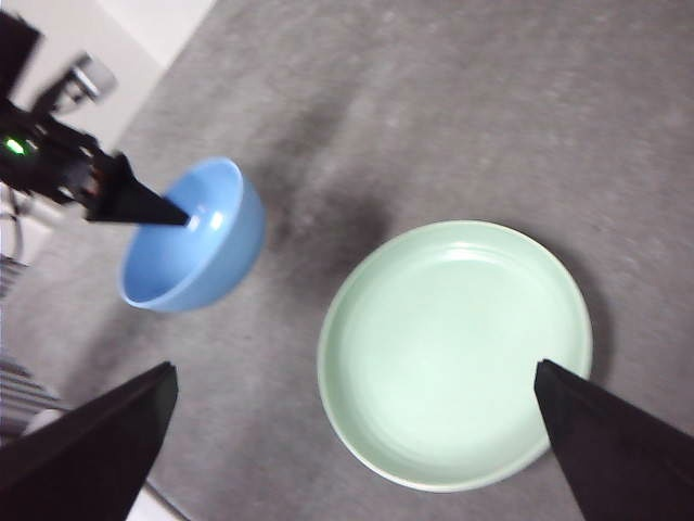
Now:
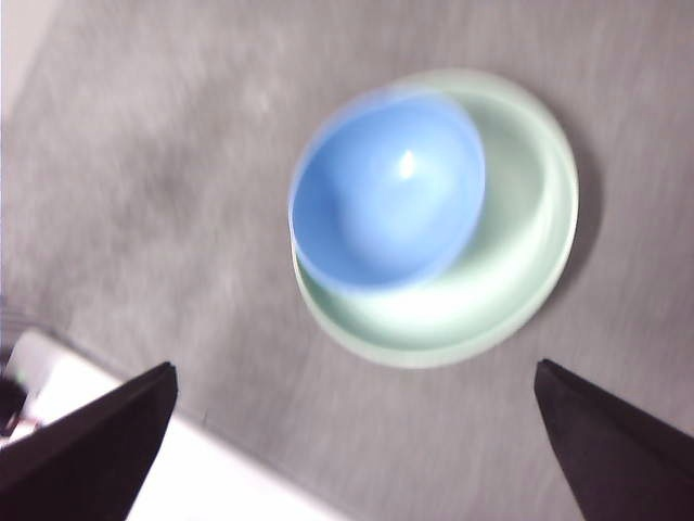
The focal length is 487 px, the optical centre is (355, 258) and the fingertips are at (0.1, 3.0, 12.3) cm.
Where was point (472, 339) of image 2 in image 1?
[478, 479]
